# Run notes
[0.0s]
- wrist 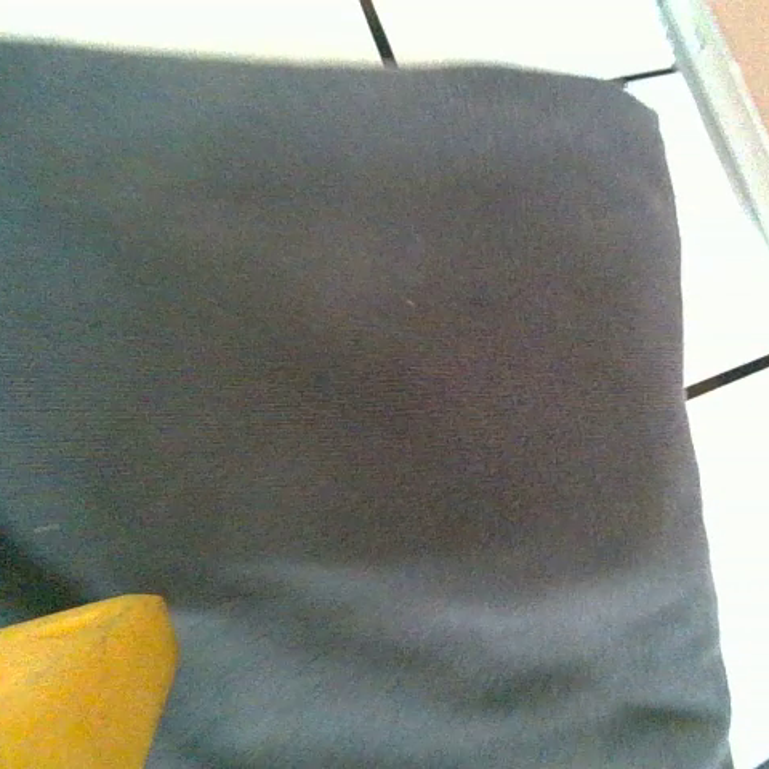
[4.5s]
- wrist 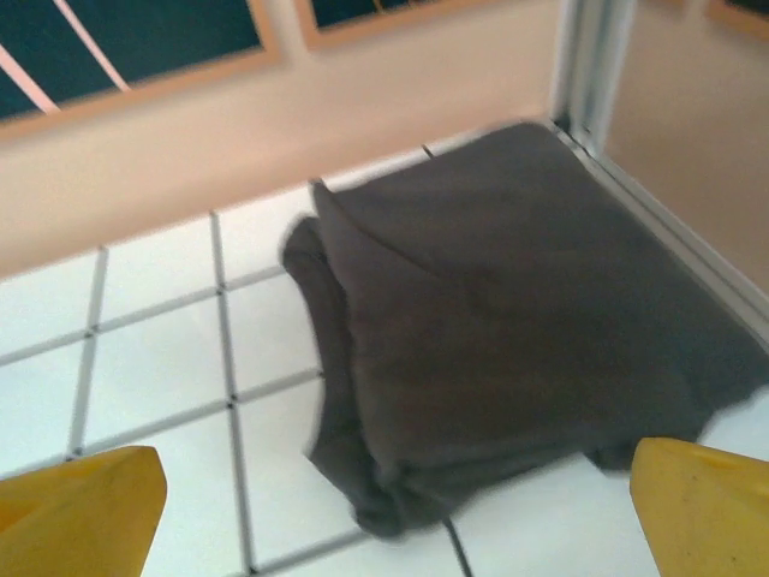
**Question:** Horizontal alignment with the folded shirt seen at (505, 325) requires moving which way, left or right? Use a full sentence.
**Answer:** To bring the tool in line with the folded shirt seen at (505, 325), nudge it right.

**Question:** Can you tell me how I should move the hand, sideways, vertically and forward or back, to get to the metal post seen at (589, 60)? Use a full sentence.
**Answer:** Seen from the gripper's frame, the fingertips reach the metal post seen at (589, 60) by moving 7.0 inches right, 2.8 inches up and 15.6 inches forward.

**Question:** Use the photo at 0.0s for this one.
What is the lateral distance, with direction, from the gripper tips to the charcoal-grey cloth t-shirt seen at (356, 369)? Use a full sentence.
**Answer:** Taken left-right from the claw, the charcoal-grey cloth t-shirt seen at (356, 369) is located 1.2 inches left.

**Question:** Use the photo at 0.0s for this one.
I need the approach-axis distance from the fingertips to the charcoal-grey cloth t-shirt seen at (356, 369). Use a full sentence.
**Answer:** In the gripper's forward direction, the gap from the tips to the charcoal-grey cloth t-shirt seen at (356, 369) measures 3.1 inches.

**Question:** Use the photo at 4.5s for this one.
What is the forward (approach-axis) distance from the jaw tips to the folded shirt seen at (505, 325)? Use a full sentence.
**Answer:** Depth-wise, along the approach, the folded shirt seen at (505, 325) lies in front of the fingers by 6.4 inches.

